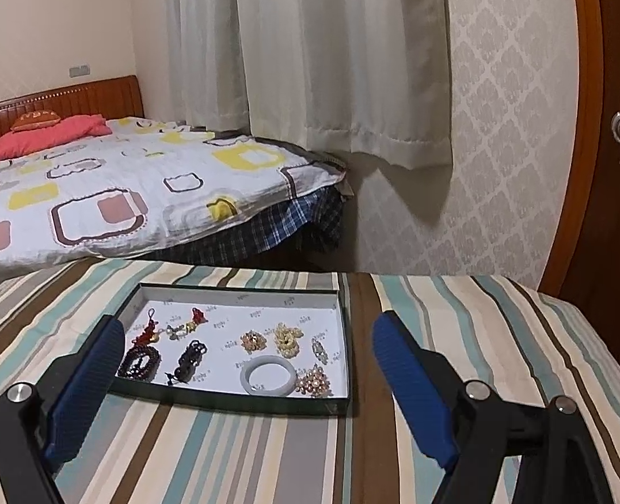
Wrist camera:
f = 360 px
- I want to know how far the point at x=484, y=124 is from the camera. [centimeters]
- 79.6 centimeters.
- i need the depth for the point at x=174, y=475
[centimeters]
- 29.3 centimeters.
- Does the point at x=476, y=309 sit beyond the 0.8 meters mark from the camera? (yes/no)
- No.
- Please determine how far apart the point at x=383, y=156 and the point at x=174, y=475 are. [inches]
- 36.6 inches.
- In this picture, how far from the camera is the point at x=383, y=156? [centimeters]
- 99.0 centimeters.
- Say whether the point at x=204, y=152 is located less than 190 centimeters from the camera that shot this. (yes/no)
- Yes.
